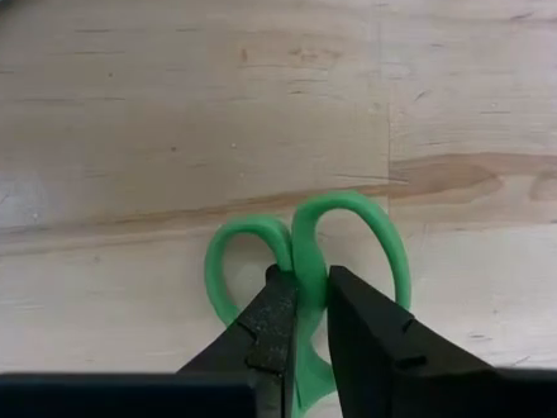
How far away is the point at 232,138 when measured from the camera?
11.2 cm

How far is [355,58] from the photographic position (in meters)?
0.11

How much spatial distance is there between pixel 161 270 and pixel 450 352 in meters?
0.09

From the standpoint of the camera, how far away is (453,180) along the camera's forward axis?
0.12m

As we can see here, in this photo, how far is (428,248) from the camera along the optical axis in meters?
0.12

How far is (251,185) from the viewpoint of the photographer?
4.58 inches

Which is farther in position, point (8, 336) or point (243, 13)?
point (8, 336)

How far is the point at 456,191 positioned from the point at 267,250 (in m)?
0.06

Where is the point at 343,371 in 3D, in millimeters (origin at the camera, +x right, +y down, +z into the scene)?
(13, 33, 83)

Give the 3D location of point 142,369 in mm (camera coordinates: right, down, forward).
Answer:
(-45, 53, 133)

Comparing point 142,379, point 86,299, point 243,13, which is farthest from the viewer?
point 86,299

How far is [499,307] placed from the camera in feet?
0.43

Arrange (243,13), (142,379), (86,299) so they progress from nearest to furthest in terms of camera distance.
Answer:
(142,379) < (243,13) < (86,299)

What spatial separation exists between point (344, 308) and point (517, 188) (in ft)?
0.24

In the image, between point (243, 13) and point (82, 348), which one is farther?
point (82, 348)

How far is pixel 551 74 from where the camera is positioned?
111 mm

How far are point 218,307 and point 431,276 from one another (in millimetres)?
66

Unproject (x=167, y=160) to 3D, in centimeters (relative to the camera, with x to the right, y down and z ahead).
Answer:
(-3.1, -1.4, 11.3)

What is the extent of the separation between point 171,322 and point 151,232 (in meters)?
0.03

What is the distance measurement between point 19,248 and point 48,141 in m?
0.04

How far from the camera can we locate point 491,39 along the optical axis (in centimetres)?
10.8

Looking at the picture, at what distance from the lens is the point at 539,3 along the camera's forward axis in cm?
10.6
